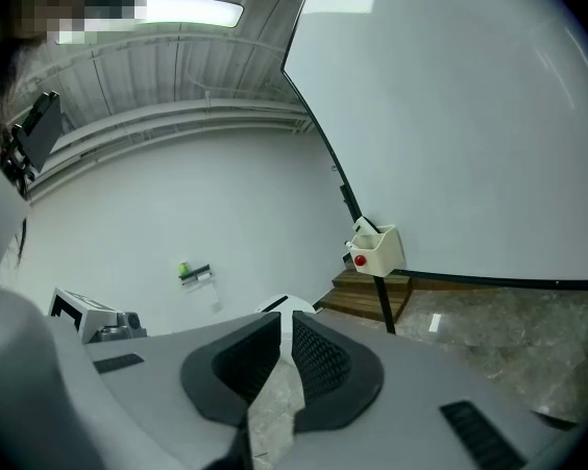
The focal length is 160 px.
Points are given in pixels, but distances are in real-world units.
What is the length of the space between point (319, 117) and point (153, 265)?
5.321ft

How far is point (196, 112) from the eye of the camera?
3.955 ft

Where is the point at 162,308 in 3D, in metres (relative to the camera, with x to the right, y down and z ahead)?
(-1.161, 0.665, 1.066)

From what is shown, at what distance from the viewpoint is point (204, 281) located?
51.45 inches

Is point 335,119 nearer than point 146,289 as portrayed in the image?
Yes

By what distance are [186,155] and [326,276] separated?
224.5 centimetres

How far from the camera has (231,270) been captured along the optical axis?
4.786ft

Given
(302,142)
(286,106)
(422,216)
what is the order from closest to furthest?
(422,216) → (286,106) → (302,142)

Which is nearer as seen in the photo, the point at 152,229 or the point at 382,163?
the point at 382,163

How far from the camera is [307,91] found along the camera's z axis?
0.450 m

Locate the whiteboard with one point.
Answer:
[452,122]

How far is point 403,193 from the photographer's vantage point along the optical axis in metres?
0.339

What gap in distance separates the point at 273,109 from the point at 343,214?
5.977ft

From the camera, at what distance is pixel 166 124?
1065 mm

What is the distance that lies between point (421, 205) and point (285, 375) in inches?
57.84

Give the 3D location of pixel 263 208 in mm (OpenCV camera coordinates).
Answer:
(-348, -297, 1754)

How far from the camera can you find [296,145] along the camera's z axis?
2.242 metres

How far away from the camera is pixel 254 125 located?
5.711ft
